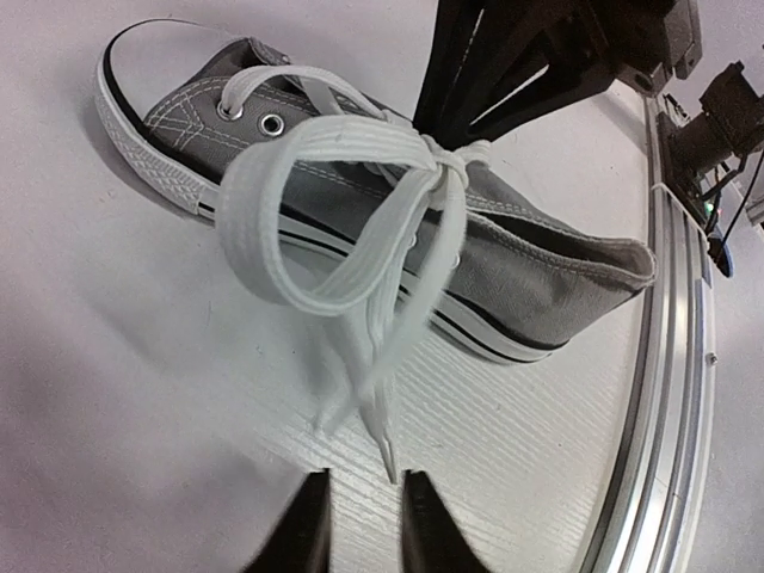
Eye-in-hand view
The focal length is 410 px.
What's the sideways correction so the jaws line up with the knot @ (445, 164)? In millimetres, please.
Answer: 22 mm to the right
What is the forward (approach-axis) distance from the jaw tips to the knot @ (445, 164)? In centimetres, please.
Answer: 6.3 cm
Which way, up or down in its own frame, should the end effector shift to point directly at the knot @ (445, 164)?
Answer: up
